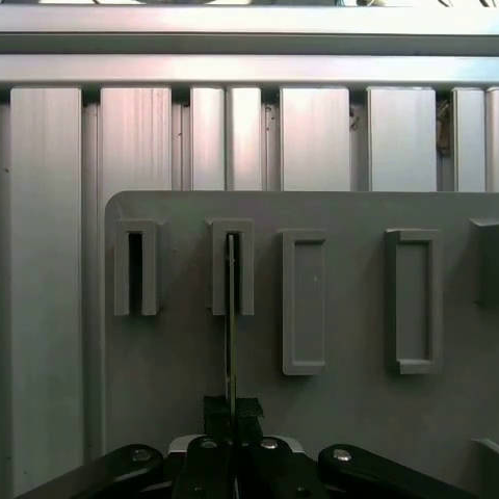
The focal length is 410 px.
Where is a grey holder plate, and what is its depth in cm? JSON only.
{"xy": [372, 348], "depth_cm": 17.6}
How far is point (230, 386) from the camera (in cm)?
15.8
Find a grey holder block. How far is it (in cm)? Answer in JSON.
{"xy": [414, 259], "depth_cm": 16.8}
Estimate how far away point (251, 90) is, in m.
0.182
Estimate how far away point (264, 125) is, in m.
0.184
